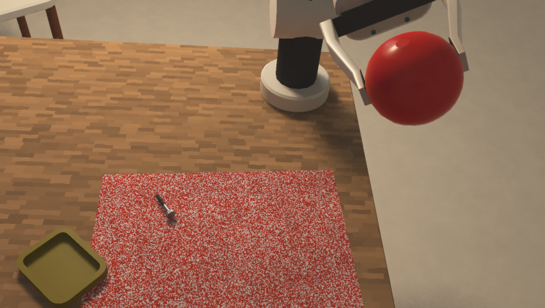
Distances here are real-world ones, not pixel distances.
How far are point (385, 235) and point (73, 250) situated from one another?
102.3 centimetres

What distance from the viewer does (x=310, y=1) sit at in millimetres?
807

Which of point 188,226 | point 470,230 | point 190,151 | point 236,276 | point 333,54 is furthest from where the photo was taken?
point 470,230

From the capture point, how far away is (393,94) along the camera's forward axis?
37.2 centimetres

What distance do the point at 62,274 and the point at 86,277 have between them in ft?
0.10

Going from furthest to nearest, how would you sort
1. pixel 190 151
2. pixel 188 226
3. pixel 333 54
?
1. pixel 190 151
2. pixel 188 226
3. pixel 333 54

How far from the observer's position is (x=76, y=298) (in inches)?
25.83

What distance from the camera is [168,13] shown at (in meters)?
2.25

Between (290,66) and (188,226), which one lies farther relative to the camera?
(290,66)

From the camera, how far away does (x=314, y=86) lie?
36.96 inches

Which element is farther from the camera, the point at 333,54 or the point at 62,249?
the point at 62,249

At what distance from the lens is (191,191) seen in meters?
0.80

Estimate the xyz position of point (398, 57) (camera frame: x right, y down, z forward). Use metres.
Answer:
(0.089, -0.069, 0.370)

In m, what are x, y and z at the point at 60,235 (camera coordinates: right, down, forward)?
(-0.290, 0.111, 0.716)

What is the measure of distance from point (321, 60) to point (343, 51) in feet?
1.99

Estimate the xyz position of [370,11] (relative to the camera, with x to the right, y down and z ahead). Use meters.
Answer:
(0.093, -0.136, 0.498)

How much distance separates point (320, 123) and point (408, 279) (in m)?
0.71

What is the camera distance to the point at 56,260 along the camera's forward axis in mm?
694

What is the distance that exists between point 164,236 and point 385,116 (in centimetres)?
44.0

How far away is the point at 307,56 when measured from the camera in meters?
0.88

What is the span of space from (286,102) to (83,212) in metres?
0.38

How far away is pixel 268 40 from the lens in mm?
2174
